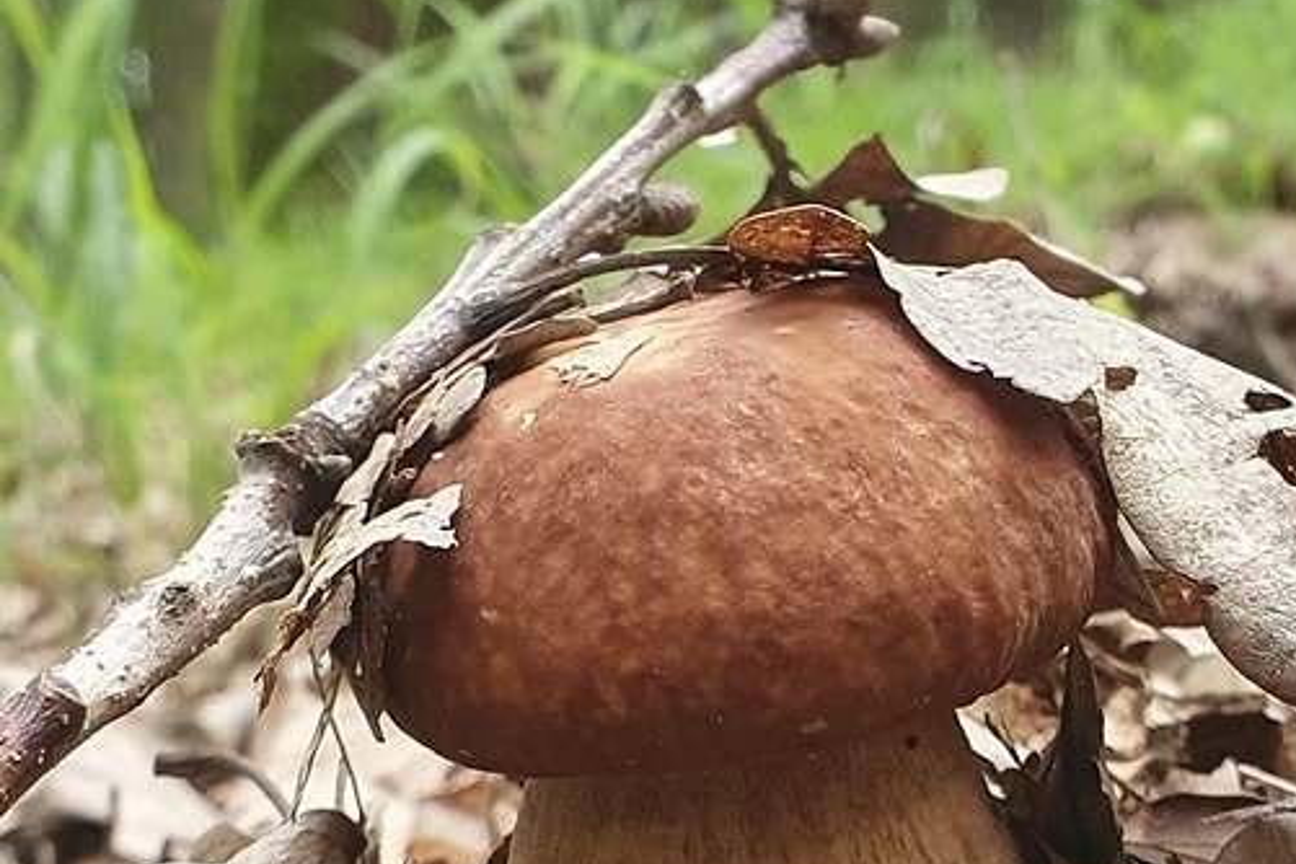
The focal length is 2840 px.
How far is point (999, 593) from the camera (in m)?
0.285
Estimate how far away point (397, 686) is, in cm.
30.1
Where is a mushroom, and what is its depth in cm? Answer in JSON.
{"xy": [741, 720], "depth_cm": 28.1}
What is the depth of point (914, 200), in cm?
34.9
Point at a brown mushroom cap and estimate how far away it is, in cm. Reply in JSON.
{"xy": [735, 541], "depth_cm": 27.9}
